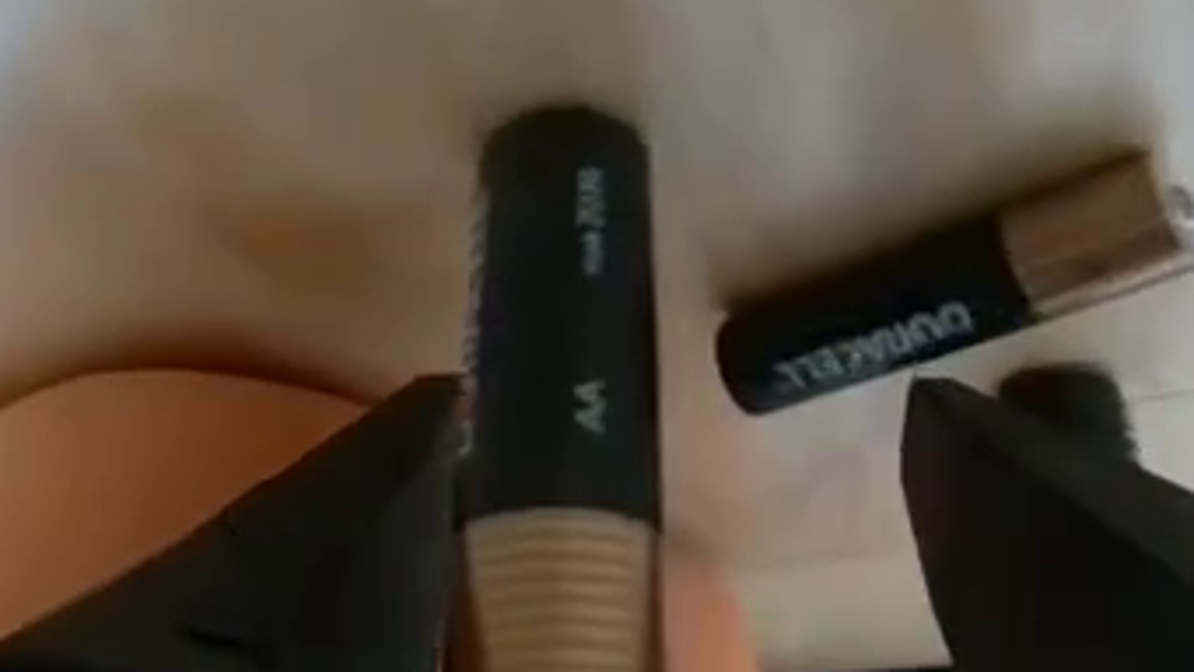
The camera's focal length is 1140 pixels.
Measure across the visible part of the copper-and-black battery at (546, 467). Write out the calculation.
Physical size ≈ 1.3 cm
Opposite edges: (460, 467), (656, 467)
Apparent size = 656 − 460 = 196 px
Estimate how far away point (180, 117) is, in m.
0.083
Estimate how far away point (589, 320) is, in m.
0.076
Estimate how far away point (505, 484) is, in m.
0.071
